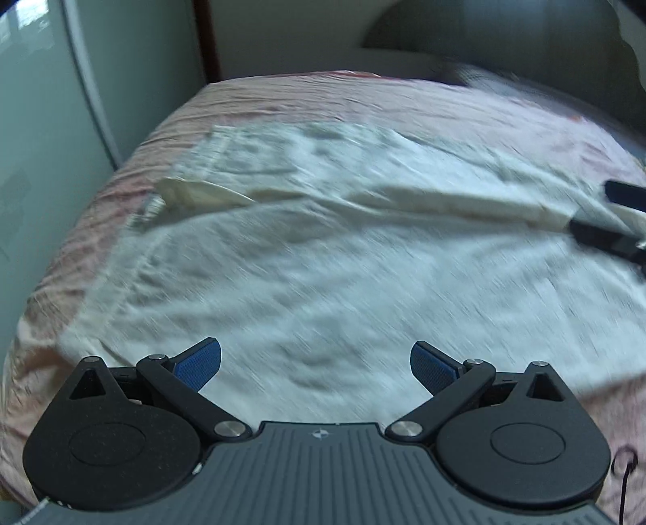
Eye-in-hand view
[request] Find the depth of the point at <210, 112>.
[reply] 46.7 cm.
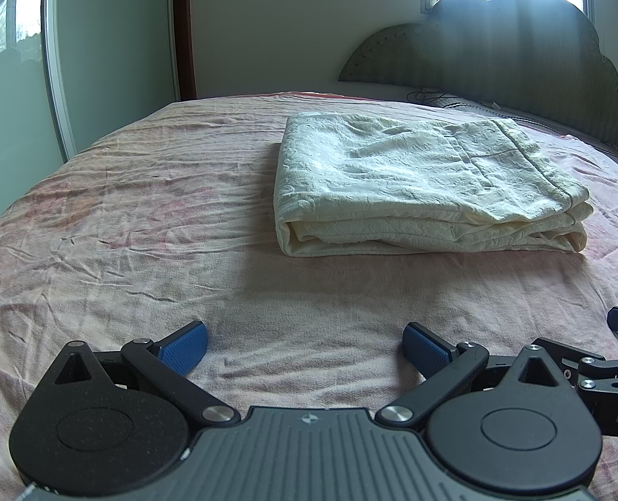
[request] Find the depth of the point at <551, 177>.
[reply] 22.0 cm.
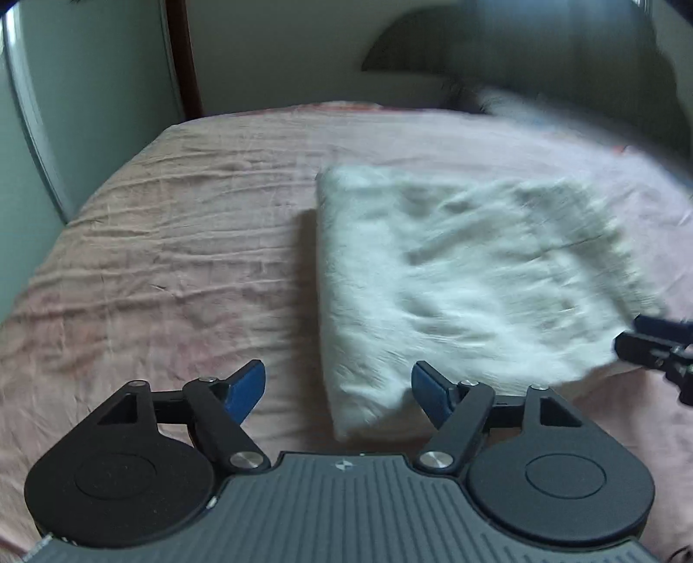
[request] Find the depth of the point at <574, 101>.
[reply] 99.4 cm.
